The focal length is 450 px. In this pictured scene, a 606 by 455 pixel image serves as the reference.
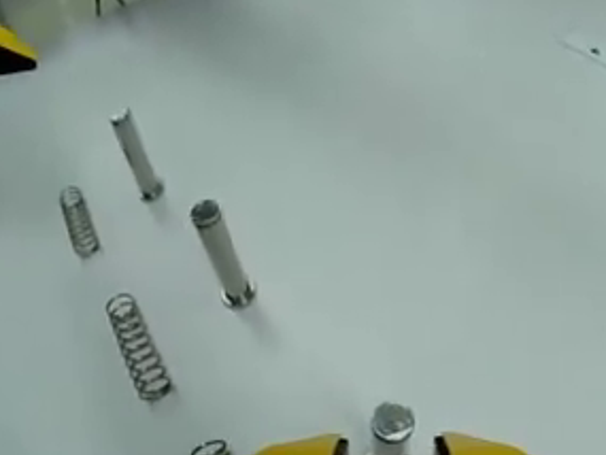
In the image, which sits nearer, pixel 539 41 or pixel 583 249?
pixel 583 249

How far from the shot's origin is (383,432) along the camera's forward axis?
0.357ft

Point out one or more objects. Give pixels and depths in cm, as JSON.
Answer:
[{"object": "end pin", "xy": [394, 430], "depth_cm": 10.9}]

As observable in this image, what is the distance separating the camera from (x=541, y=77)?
0.32 meters

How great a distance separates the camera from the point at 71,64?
0.44 m

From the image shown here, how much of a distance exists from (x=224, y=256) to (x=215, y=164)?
111 mm

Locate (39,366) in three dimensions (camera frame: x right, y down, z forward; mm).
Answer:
(-139, 68, 196)

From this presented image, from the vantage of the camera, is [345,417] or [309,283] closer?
[345,417]

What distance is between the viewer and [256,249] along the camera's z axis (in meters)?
0.23

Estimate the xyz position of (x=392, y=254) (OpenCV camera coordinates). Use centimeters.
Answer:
(4.3, 1.3, 21.6)

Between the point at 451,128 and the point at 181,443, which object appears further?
the point at 451,128

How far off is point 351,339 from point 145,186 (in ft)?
0.50

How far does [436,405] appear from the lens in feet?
0.54

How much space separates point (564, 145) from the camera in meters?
0.26

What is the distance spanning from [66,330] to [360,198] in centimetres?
17.4

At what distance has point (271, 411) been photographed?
0.562 ft

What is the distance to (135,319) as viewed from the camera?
0.680 feet

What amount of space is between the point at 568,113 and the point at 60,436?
374 mm
